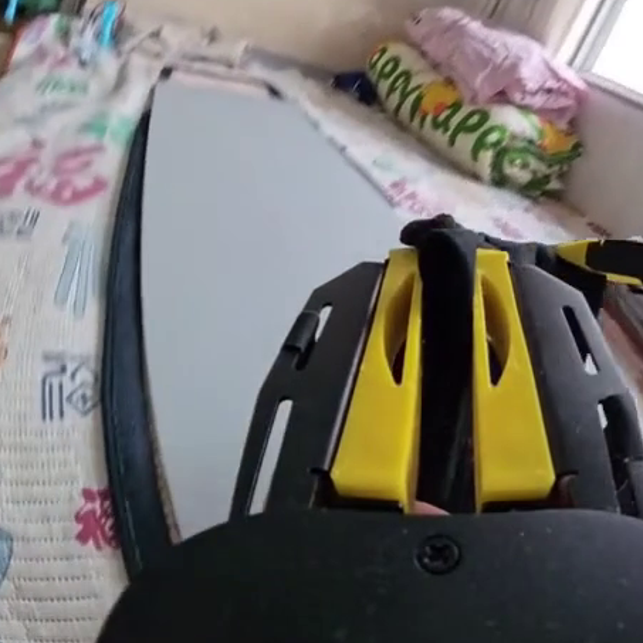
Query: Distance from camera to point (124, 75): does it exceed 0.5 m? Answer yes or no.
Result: yes
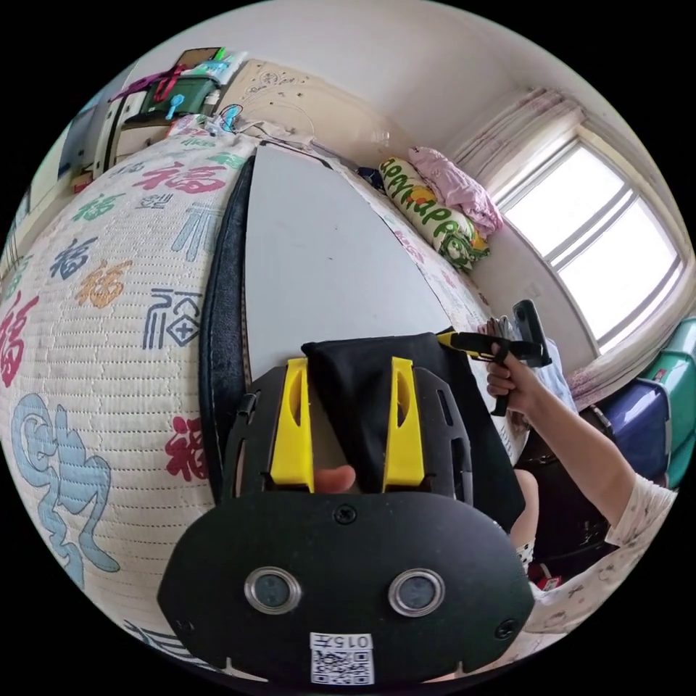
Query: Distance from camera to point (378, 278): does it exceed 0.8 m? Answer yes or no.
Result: no
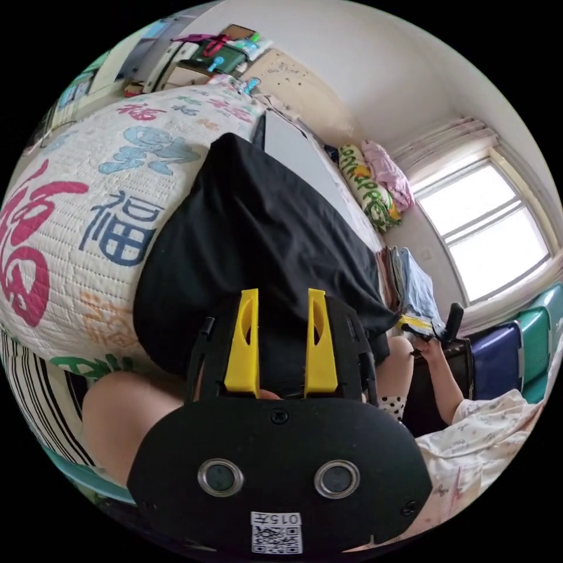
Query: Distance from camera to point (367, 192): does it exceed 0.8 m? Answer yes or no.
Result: yes
